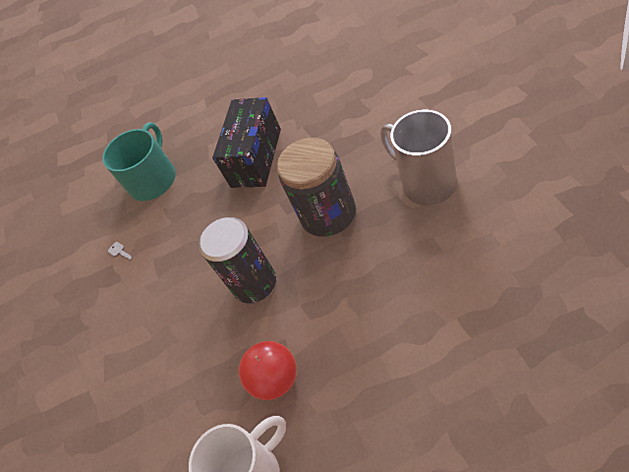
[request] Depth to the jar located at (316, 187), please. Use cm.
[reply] roughly 79.2 cm
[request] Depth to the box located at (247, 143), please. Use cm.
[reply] roughly 92.4 cm
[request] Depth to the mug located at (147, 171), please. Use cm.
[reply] roughly 97.5 cm
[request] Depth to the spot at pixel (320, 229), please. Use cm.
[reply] roughly 86.1 cm
